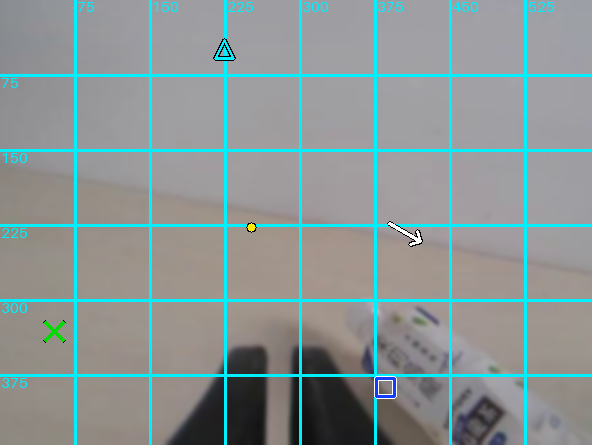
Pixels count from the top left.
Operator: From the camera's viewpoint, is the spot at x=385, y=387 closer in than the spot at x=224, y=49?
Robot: Yes.
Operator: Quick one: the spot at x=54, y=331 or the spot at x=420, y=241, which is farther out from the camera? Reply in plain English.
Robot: That would be the spot at x=420, y=241.
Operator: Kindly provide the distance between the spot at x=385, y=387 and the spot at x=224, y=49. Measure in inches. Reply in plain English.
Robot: I get 13.8 in.
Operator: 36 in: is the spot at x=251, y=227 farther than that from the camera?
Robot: No.
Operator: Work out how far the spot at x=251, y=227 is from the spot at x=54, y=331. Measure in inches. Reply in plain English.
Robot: I get 10.1 in.
